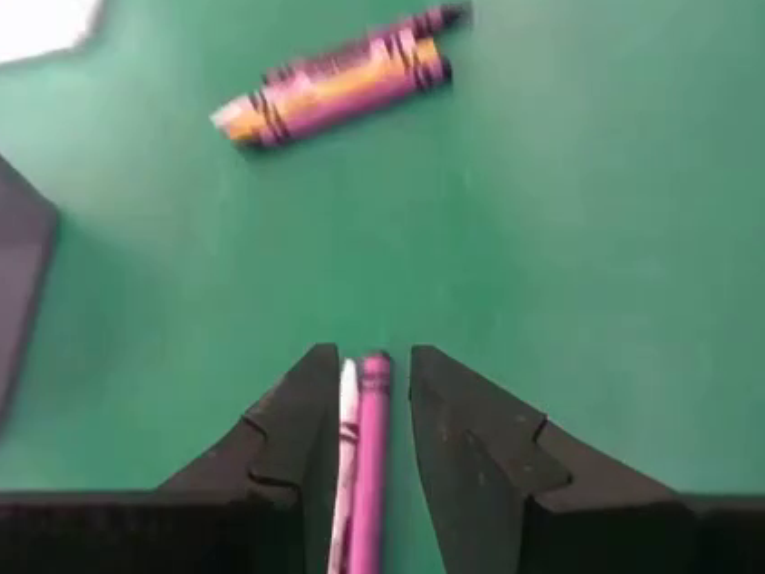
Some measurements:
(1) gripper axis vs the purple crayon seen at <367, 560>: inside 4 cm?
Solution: no
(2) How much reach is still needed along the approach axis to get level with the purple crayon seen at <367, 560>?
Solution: ~2.9 cm
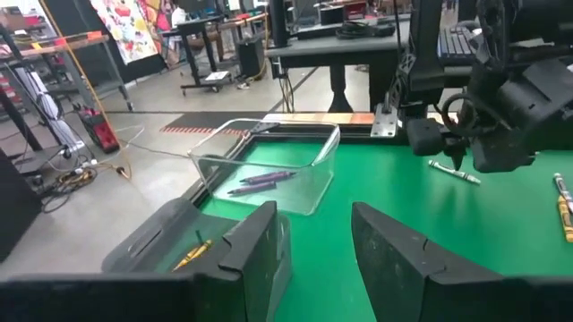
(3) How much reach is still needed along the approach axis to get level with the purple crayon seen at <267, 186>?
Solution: ~34.9 cm
